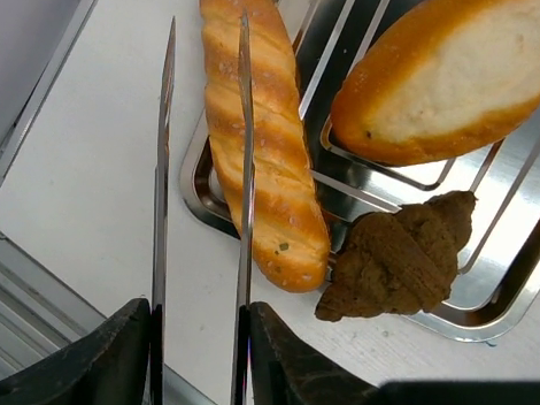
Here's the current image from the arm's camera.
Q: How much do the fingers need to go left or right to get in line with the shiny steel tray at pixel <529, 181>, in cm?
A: right by 21.1 centimeters
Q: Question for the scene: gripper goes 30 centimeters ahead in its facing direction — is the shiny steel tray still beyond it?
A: no
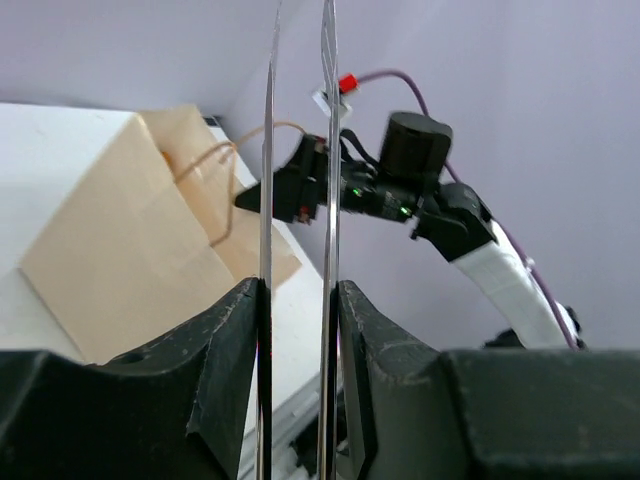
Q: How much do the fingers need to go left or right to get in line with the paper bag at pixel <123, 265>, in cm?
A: left by 20.9 centimeters
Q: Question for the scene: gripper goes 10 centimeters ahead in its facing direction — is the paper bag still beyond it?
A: yes
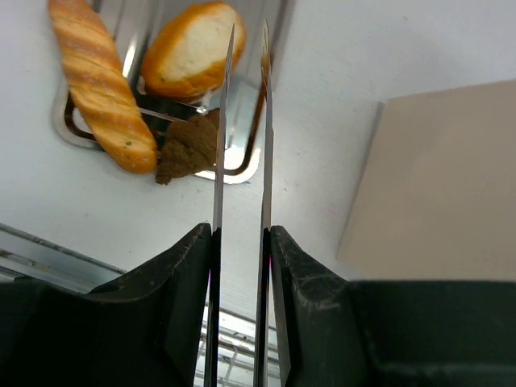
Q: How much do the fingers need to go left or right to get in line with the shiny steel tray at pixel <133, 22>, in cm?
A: left by 14.9 centimeters
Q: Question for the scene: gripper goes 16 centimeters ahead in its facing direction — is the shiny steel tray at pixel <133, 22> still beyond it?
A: yes
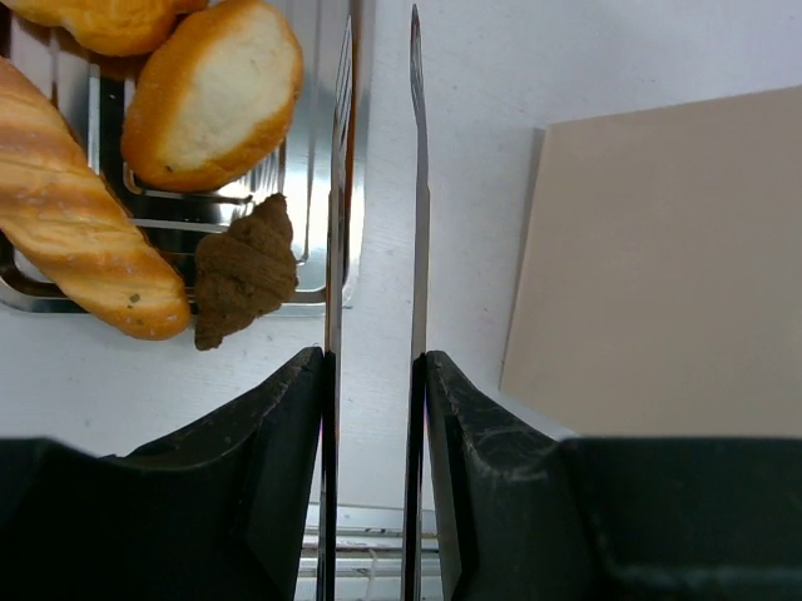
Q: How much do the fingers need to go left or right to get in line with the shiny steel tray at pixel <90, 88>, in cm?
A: left by 20.0 centimeters
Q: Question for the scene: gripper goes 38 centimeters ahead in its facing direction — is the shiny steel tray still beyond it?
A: no
